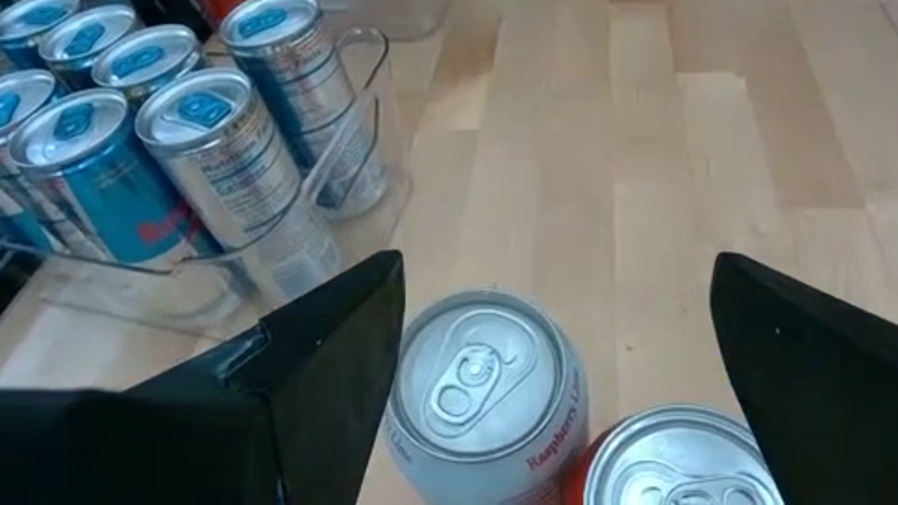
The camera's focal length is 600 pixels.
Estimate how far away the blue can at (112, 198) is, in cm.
27.5
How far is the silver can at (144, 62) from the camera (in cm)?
28.8
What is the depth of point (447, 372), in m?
0.18
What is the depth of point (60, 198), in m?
0.26
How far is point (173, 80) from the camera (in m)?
0.27
